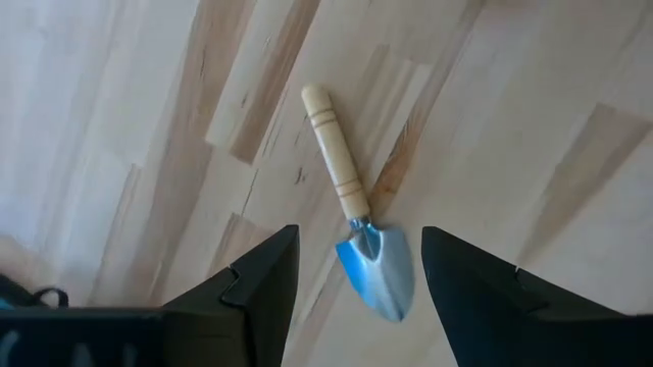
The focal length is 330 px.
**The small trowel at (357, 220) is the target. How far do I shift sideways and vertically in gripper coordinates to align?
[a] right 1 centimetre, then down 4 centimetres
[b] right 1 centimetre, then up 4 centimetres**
a

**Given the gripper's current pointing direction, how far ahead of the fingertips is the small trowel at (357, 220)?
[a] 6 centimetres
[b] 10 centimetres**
b

